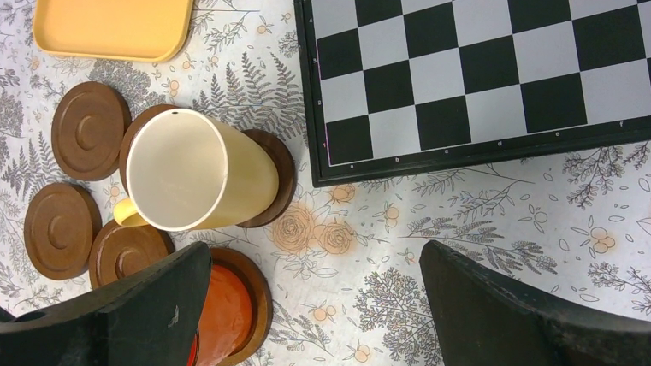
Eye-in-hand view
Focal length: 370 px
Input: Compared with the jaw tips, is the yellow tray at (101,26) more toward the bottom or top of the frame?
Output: top
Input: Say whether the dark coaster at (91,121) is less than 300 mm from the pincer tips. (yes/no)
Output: no
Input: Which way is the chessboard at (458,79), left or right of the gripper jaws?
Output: right
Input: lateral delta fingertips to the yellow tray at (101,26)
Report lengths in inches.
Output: left 9.5 in
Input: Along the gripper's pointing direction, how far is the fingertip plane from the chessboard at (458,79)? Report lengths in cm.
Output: 15.7 cm
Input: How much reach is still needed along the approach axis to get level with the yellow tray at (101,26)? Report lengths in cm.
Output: 33.4 cm
